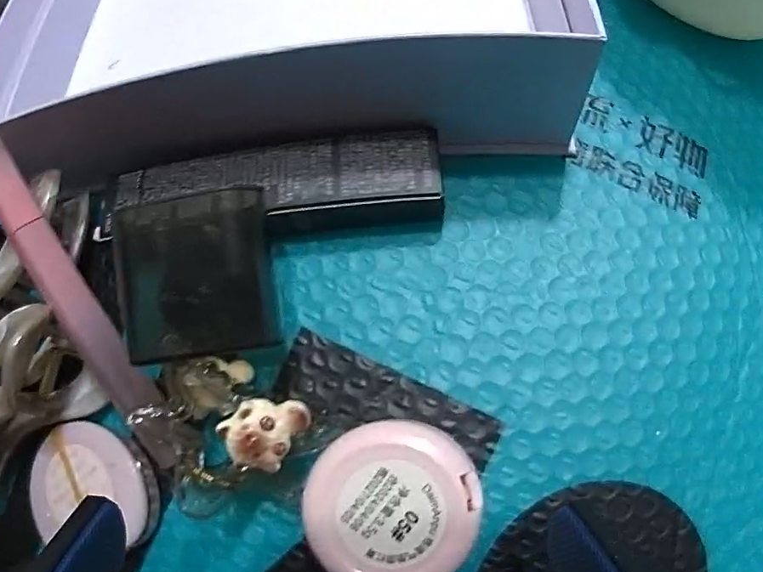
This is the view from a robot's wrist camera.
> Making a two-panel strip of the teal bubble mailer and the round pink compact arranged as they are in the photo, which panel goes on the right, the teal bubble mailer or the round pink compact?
the teal bubble mailer
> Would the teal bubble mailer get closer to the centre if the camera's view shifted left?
no
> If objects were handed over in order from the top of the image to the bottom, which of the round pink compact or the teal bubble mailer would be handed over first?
the teal bubble mailer
